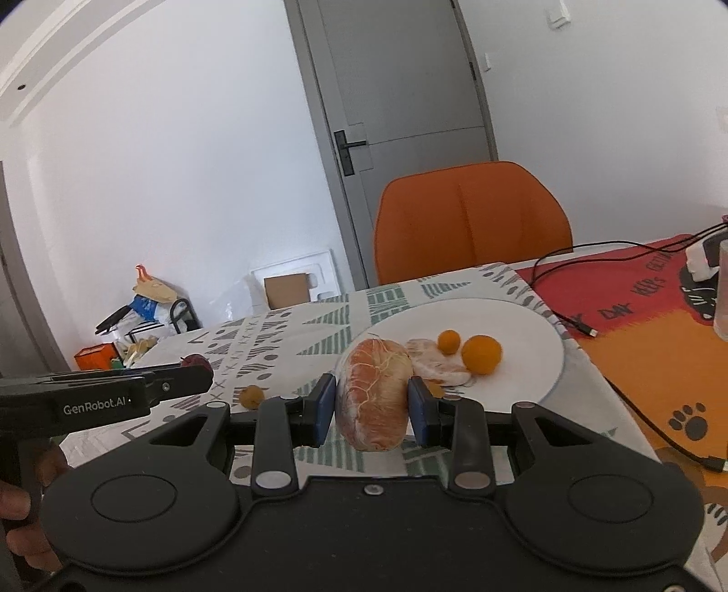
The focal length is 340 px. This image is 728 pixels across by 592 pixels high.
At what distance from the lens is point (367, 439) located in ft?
0.379

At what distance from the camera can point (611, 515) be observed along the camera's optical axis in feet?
0.126

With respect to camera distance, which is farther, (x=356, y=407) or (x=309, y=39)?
(x=309, y=39)

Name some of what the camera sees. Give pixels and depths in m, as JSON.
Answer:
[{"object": "white plate", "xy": [524, 329], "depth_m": 0.308}, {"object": "peeled citrus fruit", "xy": [375, 393], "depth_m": 0.123}]

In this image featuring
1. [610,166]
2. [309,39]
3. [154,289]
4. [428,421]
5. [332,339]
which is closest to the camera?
[428,421]

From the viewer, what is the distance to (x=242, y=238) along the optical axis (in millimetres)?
1727

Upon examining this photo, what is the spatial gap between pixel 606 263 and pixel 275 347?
1.733ft

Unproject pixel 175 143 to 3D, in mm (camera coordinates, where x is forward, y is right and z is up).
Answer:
(1503, -1094, 867)

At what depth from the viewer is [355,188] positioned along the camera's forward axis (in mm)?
1639

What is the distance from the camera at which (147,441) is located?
62 millimetres

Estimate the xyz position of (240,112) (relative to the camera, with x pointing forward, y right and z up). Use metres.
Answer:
(1.470, -0.687, 0.974)

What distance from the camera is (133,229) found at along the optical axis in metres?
1.665

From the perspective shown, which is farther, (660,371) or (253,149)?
(253,149)

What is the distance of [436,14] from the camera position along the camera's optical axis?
1.282 metres

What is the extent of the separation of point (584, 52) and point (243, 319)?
111.4cm

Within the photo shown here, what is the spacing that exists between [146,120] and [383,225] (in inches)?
68.25

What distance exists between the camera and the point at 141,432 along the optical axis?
0.317 m

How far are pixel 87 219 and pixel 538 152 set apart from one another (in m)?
2.607
